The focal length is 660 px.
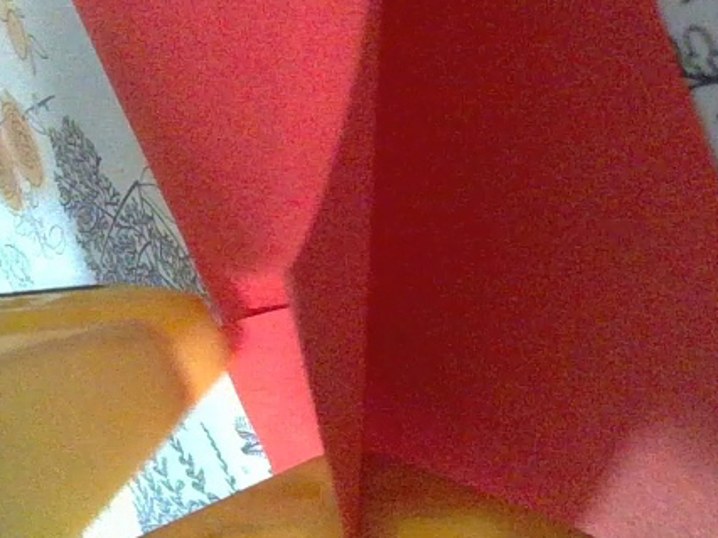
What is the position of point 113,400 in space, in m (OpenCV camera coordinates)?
(-0.033, 0.018, 0.090)

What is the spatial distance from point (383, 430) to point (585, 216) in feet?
0.176

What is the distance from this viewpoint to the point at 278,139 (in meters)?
0.092

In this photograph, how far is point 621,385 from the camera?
2.60 inches

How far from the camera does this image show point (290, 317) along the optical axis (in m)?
0.110

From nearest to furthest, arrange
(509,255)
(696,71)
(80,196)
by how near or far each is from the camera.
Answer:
(696,71) → (509,255) → (80,196)

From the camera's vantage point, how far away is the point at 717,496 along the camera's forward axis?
6.3cm

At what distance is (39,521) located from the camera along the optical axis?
0.080 metres

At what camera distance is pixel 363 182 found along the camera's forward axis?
0.082 metres

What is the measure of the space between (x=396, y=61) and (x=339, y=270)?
3.4cm

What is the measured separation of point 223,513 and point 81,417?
2.5 cm

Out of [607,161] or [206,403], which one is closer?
[607,161]

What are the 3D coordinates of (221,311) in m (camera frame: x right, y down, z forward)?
(-0.027, 0.008, 0.130)

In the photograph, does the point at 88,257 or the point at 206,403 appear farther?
the point at 88,257

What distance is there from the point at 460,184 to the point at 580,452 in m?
0.032

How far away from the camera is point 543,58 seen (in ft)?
0.189

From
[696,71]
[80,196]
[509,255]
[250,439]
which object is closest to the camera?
[696,71]

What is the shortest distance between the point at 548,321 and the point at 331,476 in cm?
3.4

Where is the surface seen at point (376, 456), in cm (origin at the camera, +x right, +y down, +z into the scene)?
(0.2, 2.5, 8.9)

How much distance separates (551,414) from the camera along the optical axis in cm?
7.5

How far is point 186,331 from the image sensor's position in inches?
4.22

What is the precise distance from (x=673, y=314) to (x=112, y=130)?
0.117m

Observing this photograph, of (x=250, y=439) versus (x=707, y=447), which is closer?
(x=707, y=447)
